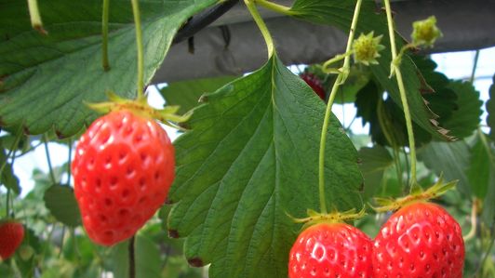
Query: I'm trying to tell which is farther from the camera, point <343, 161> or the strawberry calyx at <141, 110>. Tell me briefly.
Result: Probably point <343, 161>.
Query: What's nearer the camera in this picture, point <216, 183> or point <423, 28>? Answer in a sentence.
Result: Point <423, 28> is closer.
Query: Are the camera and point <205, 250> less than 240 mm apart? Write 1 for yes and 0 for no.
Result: 0
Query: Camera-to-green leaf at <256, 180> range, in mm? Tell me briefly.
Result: Close to 363 mm.
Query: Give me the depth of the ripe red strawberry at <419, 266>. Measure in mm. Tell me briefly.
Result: 329 mm.
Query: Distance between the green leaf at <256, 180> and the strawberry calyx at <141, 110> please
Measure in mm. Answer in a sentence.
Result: It's about 77 mm.
